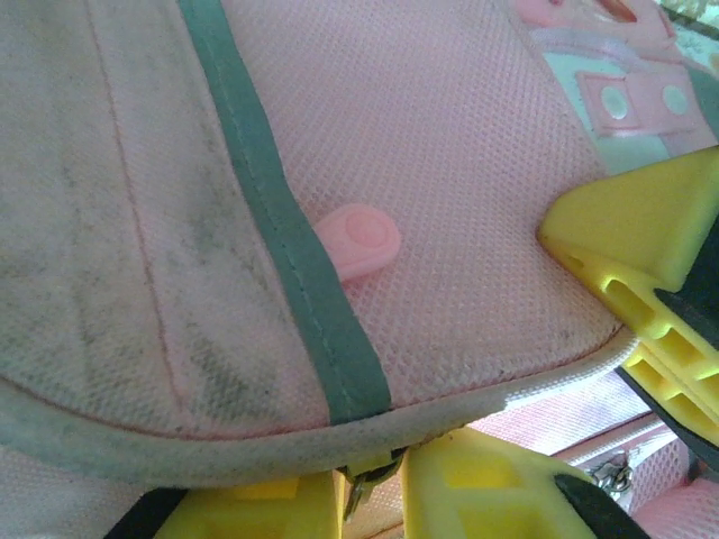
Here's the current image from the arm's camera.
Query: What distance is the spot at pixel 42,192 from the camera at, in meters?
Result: About 0.07 m.
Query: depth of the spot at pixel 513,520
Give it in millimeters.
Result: I'd say 60 mm.
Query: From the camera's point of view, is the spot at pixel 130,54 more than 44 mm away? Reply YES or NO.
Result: YES
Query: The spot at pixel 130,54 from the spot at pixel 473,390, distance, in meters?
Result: About 0.09 m.
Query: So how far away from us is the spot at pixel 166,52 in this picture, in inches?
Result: About 3 in from the camera.
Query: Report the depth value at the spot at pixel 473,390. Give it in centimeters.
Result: It's roughly 7 cm from the lens.
